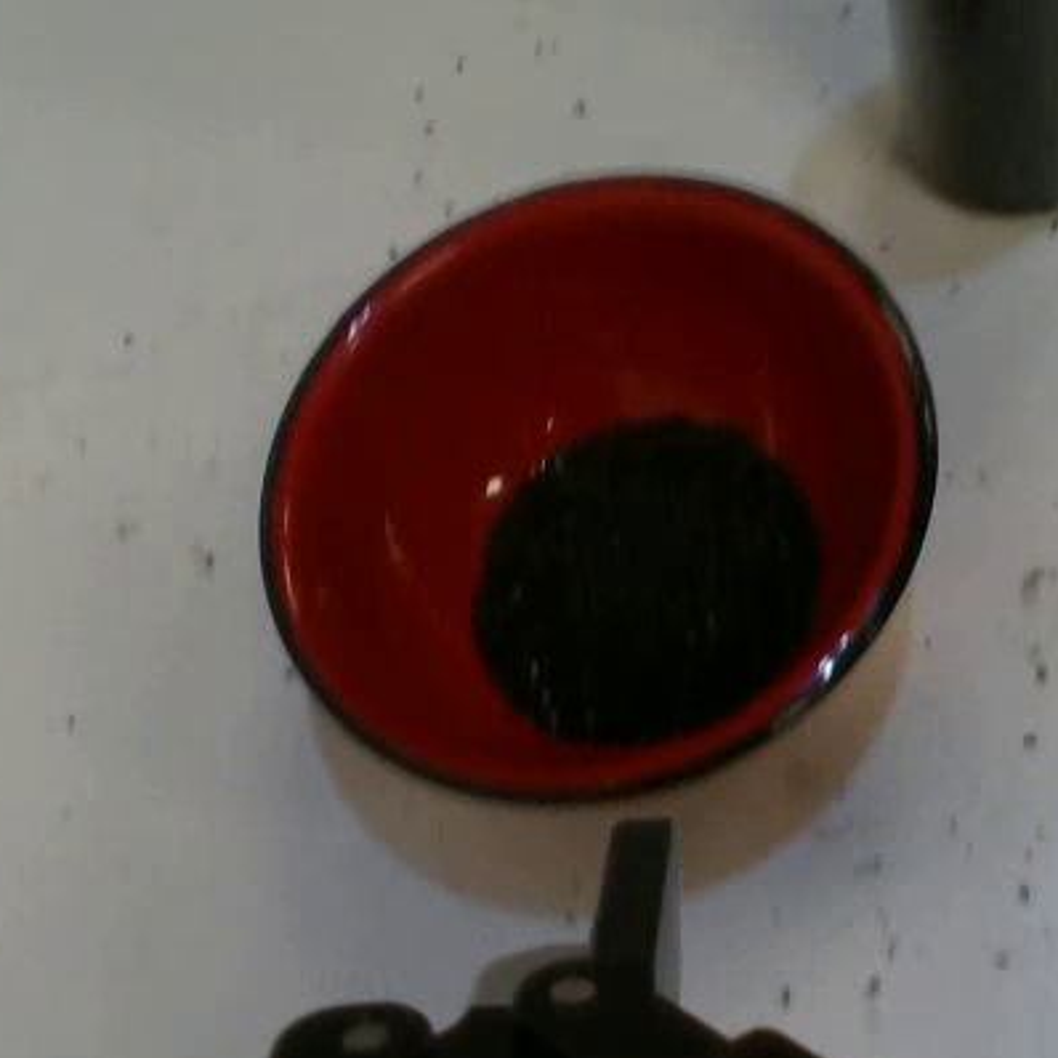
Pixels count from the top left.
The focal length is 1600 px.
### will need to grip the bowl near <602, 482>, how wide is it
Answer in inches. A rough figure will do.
about 6in

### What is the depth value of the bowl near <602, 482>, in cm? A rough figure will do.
about 42cm

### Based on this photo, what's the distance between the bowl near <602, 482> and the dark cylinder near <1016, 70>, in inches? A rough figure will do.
about 6in

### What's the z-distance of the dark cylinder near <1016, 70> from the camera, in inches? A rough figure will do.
about 15in

